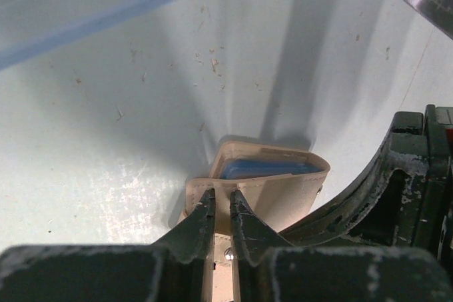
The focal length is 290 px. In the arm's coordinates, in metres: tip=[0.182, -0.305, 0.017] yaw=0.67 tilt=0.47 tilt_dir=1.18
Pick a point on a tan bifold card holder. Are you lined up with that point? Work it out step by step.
Tan bifold card holder: at (280, 195)
Where the gripper would land: (215, 183)
Gap right in the image ≈ 0.034 m
Gap up in the image ≈ -0.010 m
Image right, in the arm's axes = (cos(yaw), sin(yaw)) = (cos(0.67), sin(0.67)) = (0.784, 0.621)
Image up, in the arm's axes = (-sin(yaw), cos(yaw)) = (-0.621, 0.784)
Move = gap right × image right + gap up × image up = 0.034 × (0.784, 0.621) + (-0.010) × (-0.621, 0.784) = (0.033, 0.013) m
Target = tip + move = (0.182, -0.305) + (0.033, 0.013) = (0.215, -0.292) m
Distance to move = √(0.033² + 0.013²) = 0.035 m
Lined up (within 0.02 m)? 0.035 ≥ 0.02, so no
